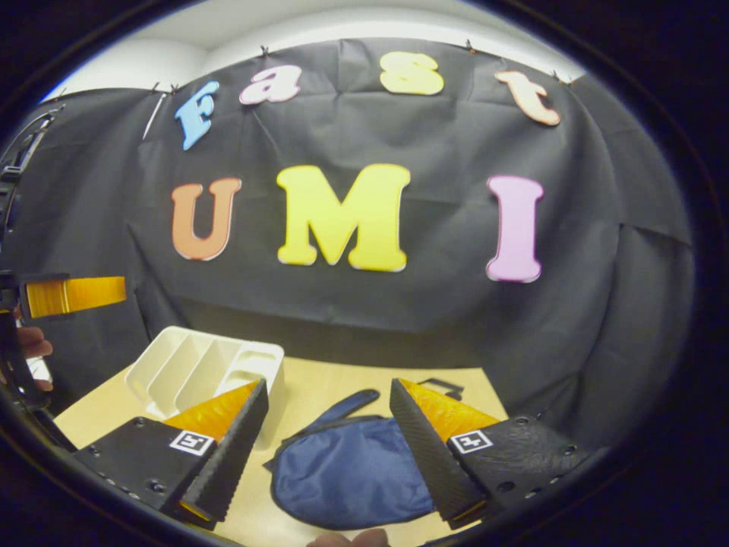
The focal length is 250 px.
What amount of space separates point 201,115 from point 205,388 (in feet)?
3.340

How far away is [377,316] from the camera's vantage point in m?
0.681

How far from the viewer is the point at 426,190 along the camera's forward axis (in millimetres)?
594

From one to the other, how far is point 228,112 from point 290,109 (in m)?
0.241

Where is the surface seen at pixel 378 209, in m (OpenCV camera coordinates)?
(0.040, -0.190, 0.621)

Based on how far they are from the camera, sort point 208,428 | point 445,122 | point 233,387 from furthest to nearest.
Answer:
point 445,122
point 233,387
point 208,428

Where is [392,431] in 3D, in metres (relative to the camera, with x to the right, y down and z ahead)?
(0.077, 0.384, 0.422)

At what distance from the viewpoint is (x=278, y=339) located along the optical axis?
739mm

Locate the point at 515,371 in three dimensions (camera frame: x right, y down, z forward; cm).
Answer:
(52.2, 35.7, 64.4)

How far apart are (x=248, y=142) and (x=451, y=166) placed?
0.600 m

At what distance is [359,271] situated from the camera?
666 millimetres

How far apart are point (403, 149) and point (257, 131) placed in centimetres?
44.5

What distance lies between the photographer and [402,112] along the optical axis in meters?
0.550

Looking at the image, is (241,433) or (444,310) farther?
(444,310)

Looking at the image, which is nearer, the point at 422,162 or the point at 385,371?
the point at 422,162

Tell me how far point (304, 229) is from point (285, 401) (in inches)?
21.00

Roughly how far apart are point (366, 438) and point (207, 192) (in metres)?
0.896

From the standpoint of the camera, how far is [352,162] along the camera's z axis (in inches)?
23.60

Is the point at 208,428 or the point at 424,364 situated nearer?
the point at 208,428

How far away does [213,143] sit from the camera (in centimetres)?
59.2

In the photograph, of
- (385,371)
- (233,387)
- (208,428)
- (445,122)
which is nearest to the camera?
(208,428)

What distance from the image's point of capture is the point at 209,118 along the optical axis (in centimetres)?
56.4

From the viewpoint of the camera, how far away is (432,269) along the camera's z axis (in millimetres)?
627
